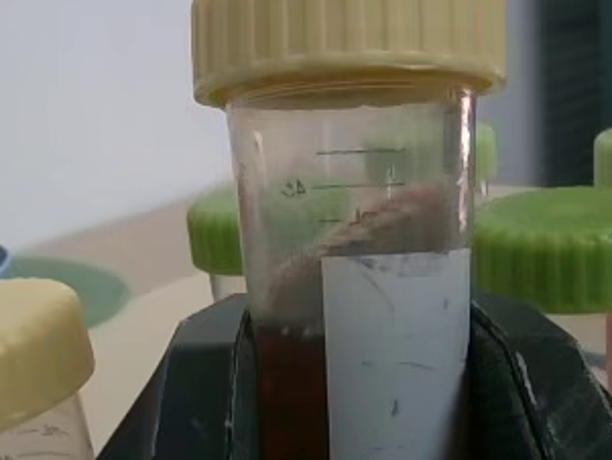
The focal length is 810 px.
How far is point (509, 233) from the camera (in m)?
0.129
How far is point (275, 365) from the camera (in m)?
0.082
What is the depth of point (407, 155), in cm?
7.8
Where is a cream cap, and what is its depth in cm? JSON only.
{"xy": [346, 19], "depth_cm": 7.2}
